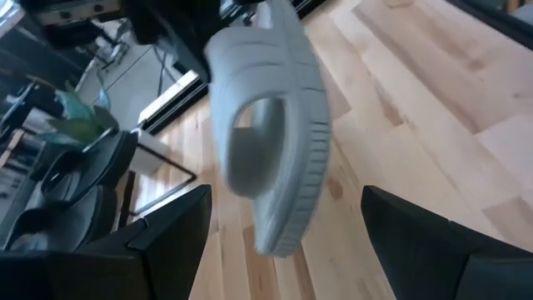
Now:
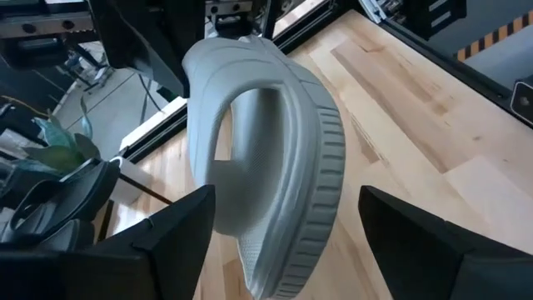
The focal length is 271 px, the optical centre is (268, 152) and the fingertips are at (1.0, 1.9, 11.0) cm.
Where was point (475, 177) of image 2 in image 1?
[513, 137]
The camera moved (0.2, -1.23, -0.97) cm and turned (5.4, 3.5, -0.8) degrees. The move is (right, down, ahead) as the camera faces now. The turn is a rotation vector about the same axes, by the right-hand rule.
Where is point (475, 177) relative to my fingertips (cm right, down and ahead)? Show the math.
In image 1: (513, 137)
Lens distortion: small
Without the rotation = (513, 137) rotated by (-5.4, -3.5, 0.8) degrees = (484, 166)
Shift in y = 166 - 177 = -11 px
Pixels from centre = 166 - 152 = 14 px
Depth = (focal length · move down - pixels from centre · move ahead) / shift = (271 · (-1.23) - 14 · (-0.97)) / (-11) = (-333.33 - (-13.58)) / (-11) = -319.75 / (-11) = 29.1 cm
Right of the camera ≈ 22.7 cm
Down from the camera ≈ 2.8 cm
From the fingertips = (right, down, depth) - fingertips = (22.7, 2.8, 29.1) - (1.0, 1.9, 11.0) = (21.7, 0.9, 18.1) cm
Between the fingers? no
